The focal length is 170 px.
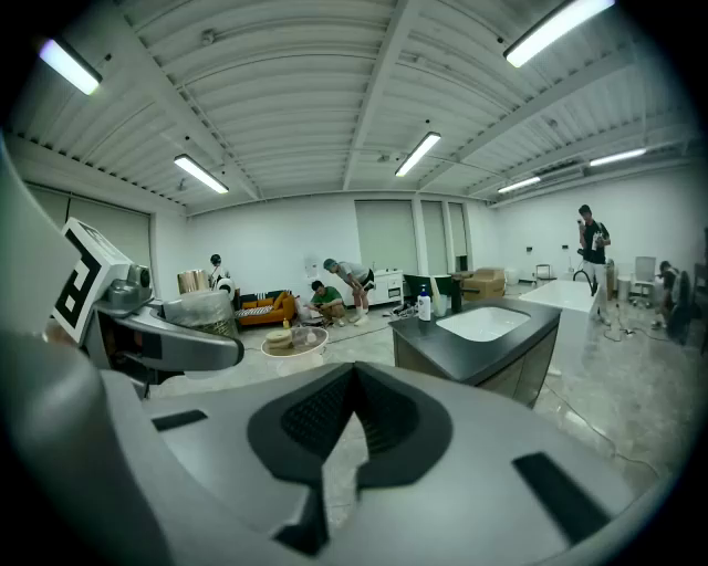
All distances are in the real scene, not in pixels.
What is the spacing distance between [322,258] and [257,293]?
159.9cm

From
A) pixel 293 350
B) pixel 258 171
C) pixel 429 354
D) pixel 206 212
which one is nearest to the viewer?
pixel 429 354

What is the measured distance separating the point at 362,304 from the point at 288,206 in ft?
8.462

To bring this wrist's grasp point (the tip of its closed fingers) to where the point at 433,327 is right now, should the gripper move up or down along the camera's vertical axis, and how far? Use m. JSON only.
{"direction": "down", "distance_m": 0.133}

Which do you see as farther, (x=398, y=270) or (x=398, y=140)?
(x=398, y=270)

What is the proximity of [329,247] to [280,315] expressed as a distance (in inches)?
65.99

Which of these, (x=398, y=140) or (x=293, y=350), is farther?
(x=398, y=140)

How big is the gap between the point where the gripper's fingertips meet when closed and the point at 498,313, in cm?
97.8

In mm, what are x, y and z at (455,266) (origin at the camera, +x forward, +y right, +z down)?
(4142, 2709, -428)

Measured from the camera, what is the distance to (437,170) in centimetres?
281.4

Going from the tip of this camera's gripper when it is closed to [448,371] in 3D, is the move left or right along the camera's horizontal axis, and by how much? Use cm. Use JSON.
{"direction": "right", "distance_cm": 25.0}

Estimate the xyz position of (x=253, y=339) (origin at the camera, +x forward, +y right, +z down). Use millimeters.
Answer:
(2293, -1581, 893)

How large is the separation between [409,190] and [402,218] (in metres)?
0.685

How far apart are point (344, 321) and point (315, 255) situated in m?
1.480

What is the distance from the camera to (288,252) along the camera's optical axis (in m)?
3.307

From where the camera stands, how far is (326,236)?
3418 mm

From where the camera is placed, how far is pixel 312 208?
3.335 m

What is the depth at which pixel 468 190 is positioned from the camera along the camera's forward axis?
12.184 feet

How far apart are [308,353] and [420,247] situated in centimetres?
362.4

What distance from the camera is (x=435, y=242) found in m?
4.111

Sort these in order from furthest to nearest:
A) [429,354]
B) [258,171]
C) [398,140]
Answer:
1. [258,171]
2. [398,140]
3. [429,354]

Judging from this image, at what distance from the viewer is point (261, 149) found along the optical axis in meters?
1.768

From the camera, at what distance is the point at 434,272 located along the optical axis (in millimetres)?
4160

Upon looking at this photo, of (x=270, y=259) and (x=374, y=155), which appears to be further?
(x=270, y=259)

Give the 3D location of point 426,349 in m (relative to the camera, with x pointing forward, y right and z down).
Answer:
(0.490, 0.226, 0.215)

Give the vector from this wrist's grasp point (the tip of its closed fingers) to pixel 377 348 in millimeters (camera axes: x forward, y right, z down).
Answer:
(1768, 268, 725)

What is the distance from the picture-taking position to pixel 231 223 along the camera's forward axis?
307.1 centimetres
